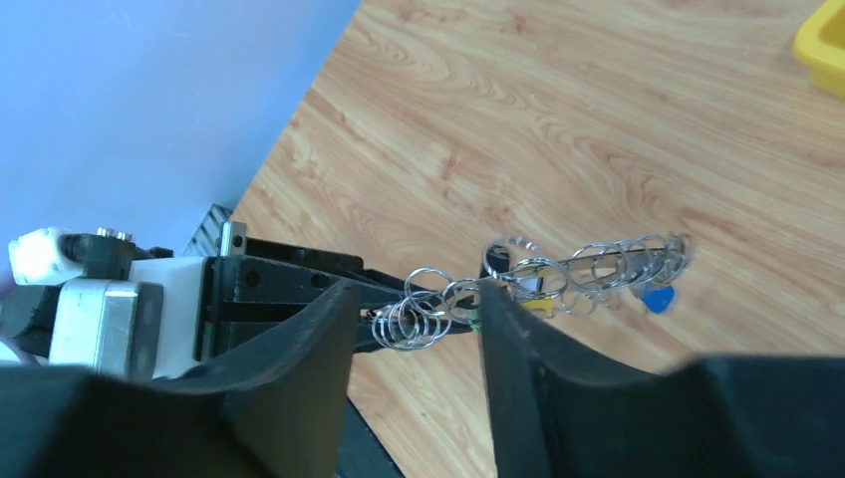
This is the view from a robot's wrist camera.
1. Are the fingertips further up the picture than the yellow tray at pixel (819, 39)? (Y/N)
N.
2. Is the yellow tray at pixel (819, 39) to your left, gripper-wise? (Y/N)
N.
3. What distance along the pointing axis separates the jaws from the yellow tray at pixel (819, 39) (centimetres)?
Around 19.7 cm to go.
